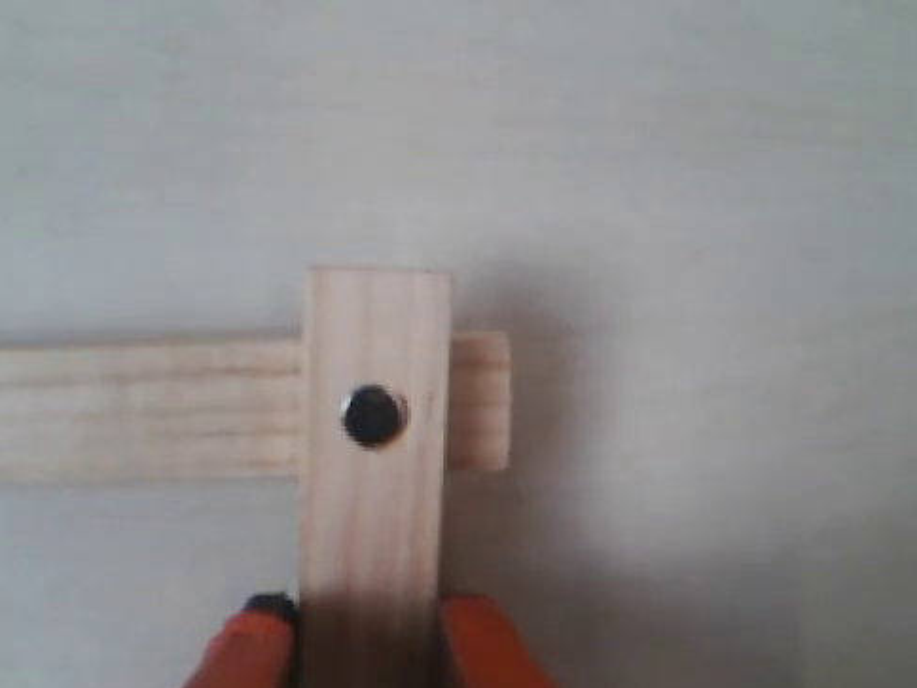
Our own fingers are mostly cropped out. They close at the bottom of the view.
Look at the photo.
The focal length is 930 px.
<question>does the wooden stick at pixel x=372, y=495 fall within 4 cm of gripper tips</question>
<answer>Yes.</answer>
